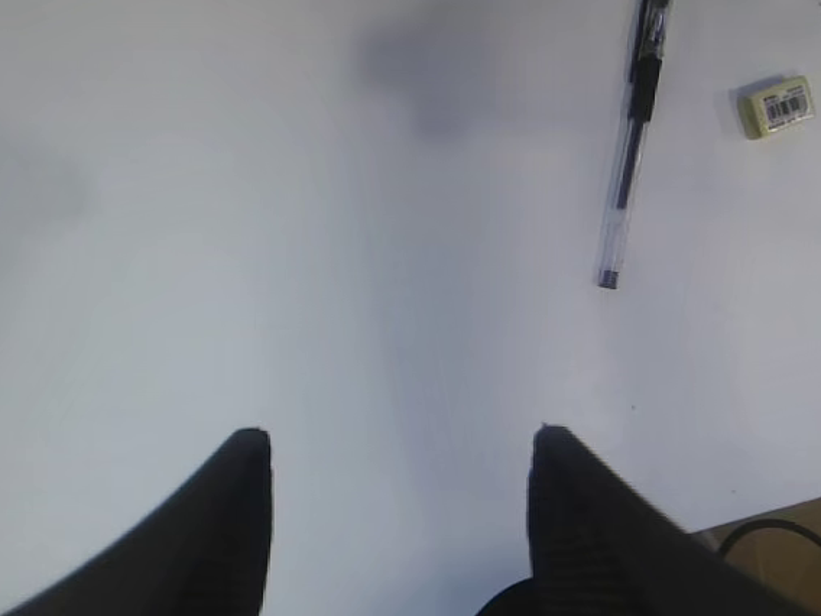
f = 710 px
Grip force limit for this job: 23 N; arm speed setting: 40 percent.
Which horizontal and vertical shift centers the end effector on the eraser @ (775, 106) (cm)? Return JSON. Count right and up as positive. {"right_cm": 18.8, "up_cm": 3.1}
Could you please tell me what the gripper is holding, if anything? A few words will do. Nothing, it's empty
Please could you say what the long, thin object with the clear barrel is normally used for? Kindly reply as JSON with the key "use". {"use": "writing"}
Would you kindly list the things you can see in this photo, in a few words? Pen, small eraser, white table, gripper fingers
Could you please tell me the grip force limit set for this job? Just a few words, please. 23 N
